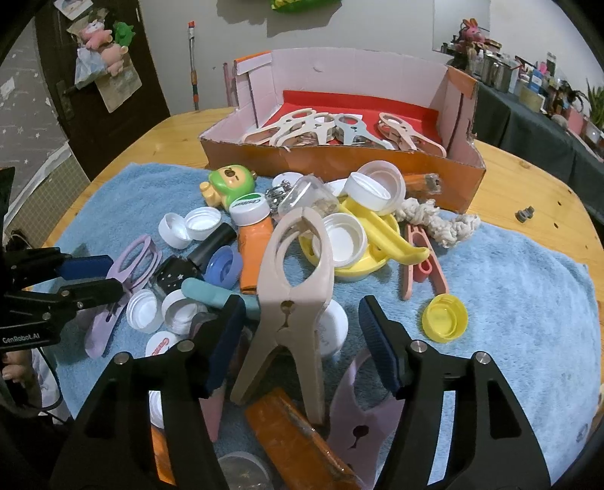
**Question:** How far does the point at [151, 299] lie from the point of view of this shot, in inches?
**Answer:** 5.2

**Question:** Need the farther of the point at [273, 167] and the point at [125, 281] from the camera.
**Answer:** point at [273, 167]

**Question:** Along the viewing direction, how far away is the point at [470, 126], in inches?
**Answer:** 6.3

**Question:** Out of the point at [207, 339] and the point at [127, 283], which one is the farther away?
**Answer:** point at [127, 283]

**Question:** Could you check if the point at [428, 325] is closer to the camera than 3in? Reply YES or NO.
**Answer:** NO

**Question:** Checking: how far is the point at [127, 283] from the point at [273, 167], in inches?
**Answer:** 6.1

